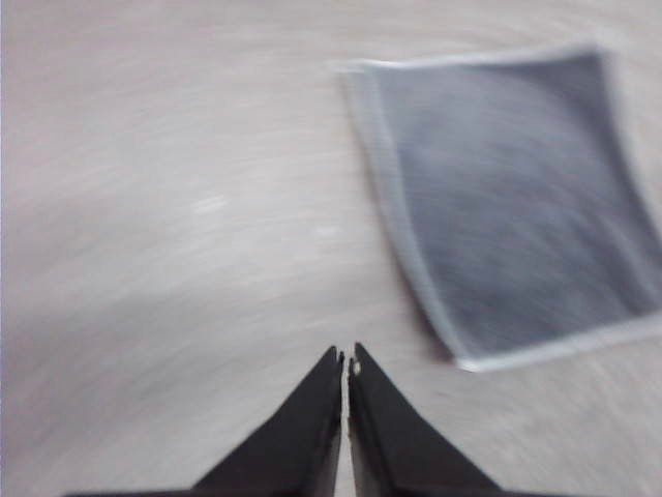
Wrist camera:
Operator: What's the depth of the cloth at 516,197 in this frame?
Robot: 36.5 cm
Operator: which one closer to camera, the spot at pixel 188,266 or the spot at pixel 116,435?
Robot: the spot at pixel 116,435
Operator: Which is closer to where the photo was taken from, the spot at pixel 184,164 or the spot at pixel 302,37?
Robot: the spot at pixel 184,164
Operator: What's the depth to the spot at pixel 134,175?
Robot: 29.3 cm
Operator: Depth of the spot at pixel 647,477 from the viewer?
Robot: 30.6 cm
